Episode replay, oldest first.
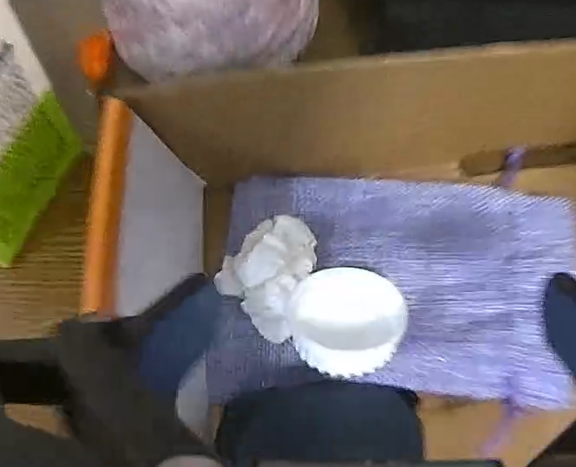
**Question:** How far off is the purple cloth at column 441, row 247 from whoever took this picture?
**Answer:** 23.8 cm.

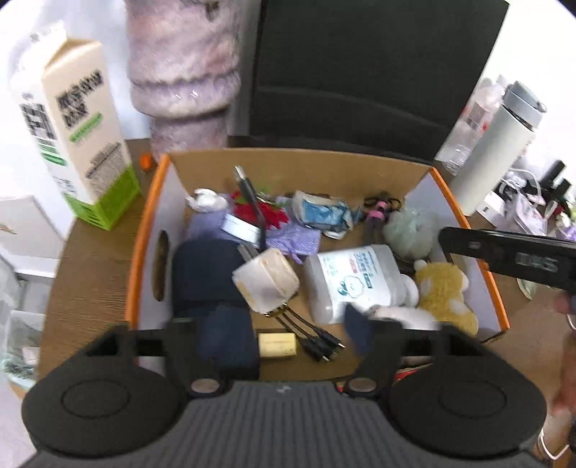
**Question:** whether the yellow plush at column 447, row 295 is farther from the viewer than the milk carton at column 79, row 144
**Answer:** Yes.

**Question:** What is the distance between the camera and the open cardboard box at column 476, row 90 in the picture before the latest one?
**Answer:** 22.6 cm.

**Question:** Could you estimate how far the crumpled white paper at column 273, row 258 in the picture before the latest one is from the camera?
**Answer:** 22.6 cm.

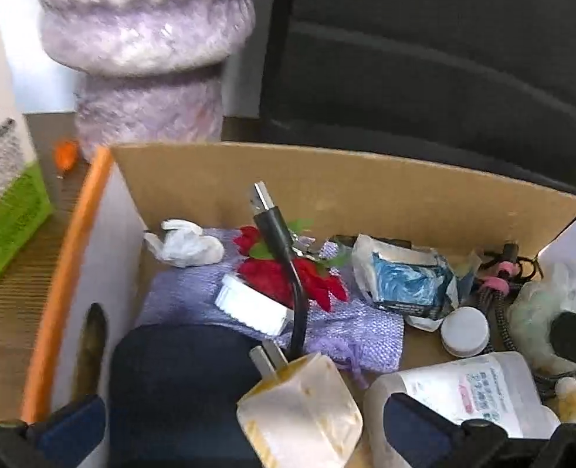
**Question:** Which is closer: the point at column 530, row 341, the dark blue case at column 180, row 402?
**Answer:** The dark blue case at column 180, row 402.

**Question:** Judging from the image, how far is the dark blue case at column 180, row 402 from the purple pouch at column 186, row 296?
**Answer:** 5.4 cm.

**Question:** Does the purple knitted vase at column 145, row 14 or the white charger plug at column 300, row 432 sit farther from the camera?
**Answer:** The purple knitted vase.

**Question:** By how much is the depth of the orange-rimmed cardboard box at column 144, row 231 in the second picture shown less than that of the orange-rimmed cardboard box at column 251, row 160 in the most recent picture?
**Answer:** 3.4 cm.

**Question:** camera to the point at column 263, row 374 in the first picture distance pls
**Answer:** 21.7 cm.

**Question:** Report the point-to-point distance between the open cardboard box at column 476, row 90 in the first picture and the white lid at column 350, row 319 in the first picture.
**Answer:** 9.5 cm.

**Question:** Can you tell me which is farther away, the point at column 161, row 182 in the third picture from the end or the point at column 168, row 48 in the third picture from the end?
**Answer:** The point at column 168, row 48 in the third picture from the end.

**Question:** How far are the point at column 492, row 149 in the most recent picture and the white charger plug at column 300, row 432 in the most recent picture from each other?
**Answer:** 22.0 cm.

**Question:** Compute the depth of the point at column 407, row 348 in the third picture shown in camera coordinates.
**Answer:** 23.5 cm.

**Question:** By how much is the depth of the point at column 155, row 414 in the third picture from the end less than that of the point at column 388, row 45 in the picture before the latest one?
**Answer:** 12.2 cm.

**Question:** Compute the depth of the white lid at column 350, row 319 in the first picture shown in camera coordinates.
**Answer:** 21.2 cm.

